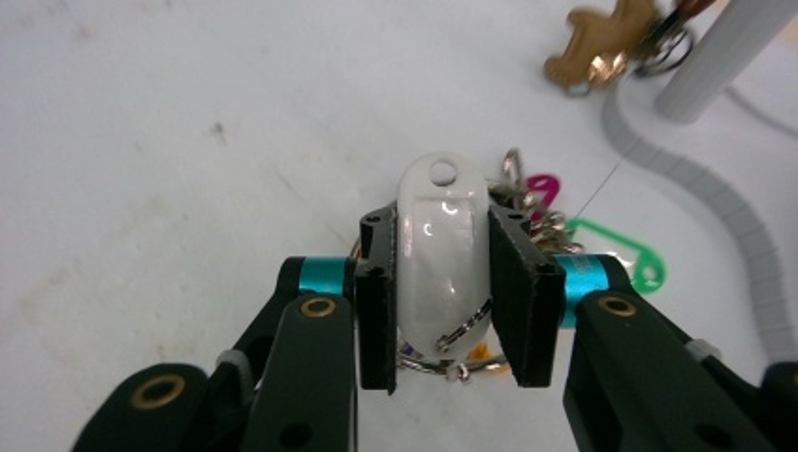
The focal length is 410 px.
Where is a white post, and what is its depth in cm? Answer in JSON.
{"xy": [751, 21], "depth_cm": 14.4}
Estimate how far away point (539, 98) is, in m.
0.213
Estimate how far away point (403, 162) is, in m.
0.202
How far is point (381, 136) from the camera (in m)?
0.209
